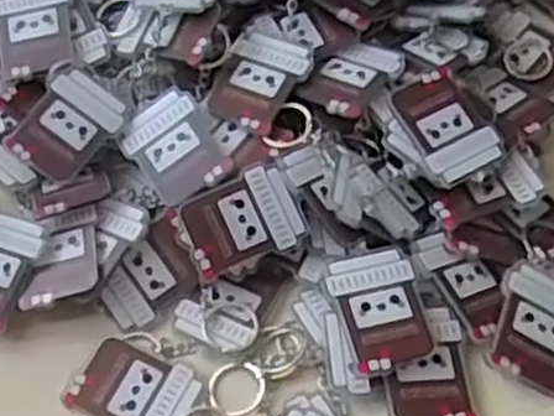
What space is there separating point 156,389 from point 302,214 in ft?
0.332

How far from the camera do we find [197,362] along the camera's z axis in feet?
1.263

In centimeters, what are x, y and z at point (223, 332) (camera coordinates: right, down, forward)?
(-2.4, 5.5, 39.0)

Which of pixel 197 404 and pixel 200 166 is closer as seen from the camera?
pixel 197 404

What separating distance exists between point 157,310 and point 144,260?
0.078 feet

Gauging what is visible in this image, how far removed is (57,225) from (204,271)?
0.235 feet

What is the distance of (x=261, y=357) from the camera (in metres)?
0.387

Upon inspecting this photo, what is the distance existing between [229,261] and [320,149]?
2.67 inches

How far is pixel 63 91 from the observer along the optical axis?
424mm

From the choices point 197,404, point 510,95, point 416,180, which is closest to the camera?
point 197,404

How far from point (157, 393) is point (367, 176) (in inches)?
5.28

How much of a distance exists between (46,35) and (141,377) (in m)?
0.178

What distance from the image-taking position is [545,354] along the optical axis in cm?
38.3

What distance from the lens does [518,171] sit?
0.418m

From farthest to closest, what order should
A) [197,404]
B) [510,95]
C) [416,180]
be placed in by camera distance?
1. [510,95]
2. [416,180]
3. [197,404]

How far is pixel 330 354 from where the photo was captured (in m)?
0.380

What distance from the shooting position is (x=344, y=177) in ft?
1.321

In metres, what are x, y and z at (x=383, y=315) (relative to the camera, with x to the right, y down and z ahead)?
(0.046, 0.046, 0.383)

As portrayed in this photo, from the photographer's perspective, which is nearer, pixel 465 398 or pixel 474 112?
pixel 465 398

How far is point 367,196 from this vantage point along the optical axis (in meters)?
0.397

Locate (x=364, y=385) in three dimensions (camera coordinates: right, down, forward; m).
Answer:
(0.036, 0.074, 0.374)

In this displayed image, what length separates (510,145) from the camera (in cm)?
42.2

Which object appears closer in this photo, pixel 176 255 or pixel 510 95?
pixel 176 255
